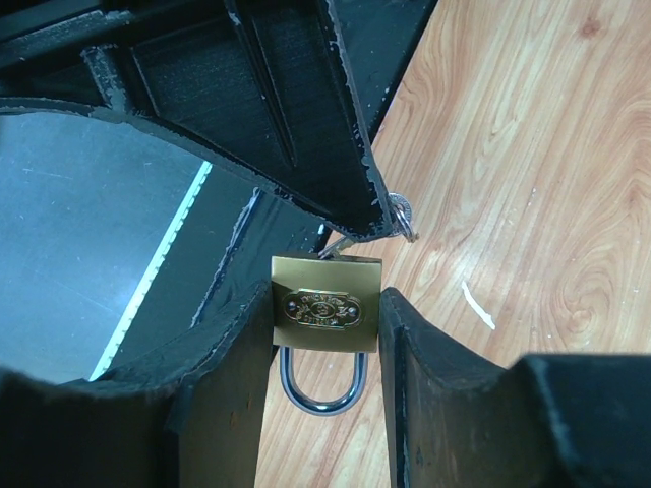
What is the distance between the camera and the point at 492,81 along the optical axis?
304 mm

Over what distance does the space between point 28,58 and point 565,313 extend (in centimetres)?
26.4

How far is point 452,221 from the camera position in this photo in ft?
0.932

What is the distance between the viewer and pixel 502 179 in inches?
11.02

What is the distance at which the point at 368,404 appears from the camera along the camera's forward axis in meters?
0.268

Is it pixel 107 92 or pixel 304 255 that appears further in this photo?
pixel 304 255

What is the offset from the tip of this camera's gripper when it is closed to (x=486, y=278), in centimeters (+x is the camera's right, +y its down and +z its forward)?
(9.9, 0.4, 11.6)

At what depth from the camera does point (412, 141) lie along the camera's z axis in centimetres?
31.2

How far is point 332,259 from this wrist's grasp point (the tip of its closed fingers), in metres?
0.014

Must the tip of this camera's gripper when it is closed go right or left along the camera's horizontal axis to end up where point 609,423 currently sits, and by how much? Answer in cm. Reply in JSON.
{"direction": "right", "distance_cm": 2.0}

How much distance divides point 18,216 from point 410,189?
38.3 centimetres

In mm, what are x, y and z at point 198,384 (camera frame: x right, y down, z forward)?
(-20, 22, 70)

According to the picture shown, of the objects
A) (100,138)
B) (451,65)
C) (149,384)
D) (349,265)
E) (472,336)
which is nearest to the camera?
(149,384)

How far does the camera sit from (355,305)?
14.0cm

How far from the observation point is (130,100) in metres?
0.115

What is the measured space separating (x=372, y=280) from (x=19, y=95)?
0.358 ft

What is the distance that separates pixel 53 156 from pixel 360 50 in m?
0.324

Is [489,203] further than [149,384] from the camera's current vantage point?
Yes

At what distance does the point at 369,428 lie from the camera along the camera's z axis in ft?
0.864

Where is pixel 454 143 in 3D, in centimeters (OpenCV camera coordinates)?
(9.0, -7.0, 30.0)

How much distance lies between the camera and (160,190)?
14.97 inches

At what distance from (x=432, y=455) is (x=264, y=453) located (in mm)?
251

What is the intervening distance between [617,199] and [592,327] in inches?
3.12

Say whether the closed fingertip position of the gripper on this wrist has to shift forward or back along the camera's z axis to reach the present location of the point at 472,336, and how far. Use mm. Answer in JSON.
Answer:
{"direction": "forward", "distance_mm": 109}

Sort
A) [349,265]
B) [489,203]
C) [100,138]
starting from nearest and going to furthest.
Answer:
[349,265], [489,203], [100,138]

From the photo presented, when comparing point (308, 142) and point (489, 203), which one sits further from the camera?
point (489, 203)

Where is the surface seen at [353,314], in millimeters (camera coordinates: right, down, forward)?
(9, 23, 140)
